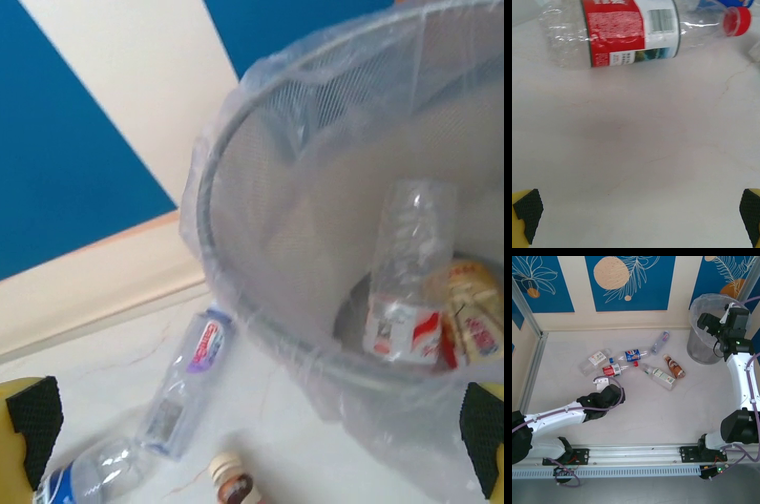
Tell me how far it is between pixel x=485, y=176 and the bin seen at x=268, y=137.
(A) 62mm
(B) 110mm
(C) 348mm
(D) 195mm
Answer:
(D)
Tell me how far into the scene the bin seen at x=268, y=137 sits, measured from the camera.
(A) 294mm
(B) 182mm
Answer:
(A)
What's the depth of the orange-labelled bottle seen at x=478, y=315 in this frame?
(A) 360mm
(B) 225mm
Answer:
(A)
